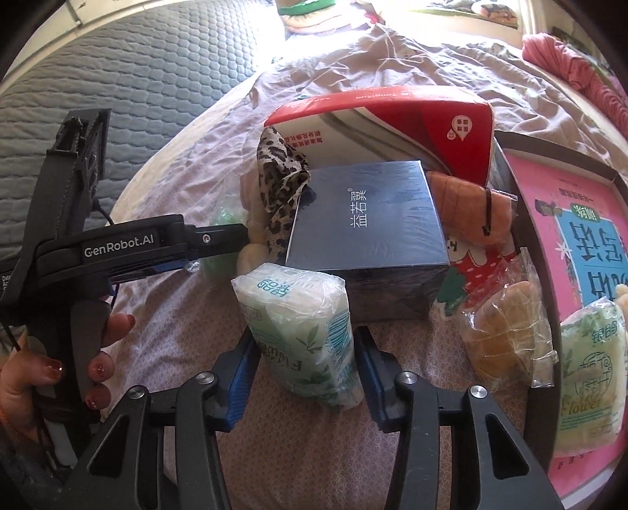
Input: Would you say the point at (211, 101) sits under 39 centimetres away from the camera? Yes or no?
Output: no
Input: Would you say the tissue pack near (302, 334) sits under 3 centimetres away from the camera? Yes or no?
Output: no
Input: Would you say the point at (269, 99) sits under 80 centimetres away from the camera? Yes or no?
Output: yes
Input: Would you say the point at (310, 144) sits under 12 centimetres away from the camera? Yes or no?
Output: no
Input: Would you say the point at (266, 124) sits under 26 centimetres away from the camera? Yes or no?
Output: yes
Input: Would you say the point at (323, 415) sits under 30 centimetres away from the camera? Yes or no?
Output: yes
